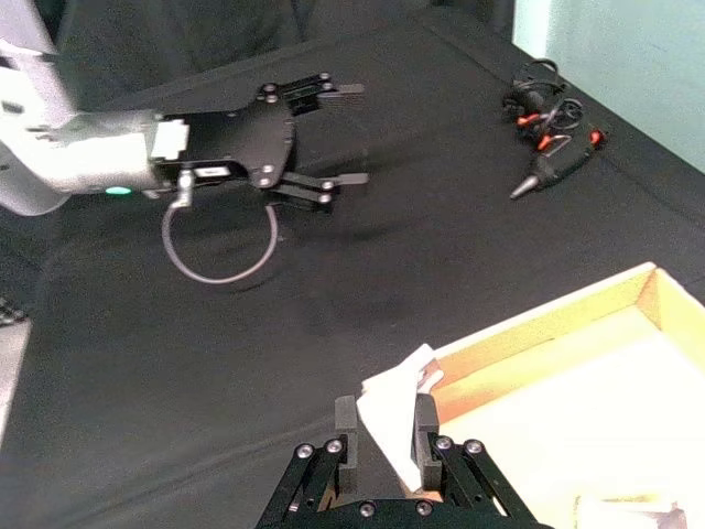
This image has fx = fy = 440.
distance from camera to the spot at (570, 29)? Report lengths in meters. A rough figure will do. 0.84
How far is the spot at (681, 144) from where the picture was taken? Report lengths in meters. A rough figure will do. 0.69
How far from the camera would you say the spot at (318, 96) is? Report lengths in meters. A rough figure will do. 0.32
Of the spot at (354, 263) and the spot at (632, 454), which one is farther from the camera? spot at (354, 263)
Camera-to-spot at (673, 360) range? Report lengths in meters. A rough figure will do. 0.27
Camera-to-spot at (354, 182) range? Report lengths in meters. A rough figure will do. 0.29
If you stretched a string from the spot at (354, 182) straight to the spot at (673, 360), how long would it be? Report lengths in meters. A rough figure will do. 0.23
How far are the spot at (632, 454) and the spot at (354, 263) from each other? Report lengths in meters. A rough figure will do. 0.23
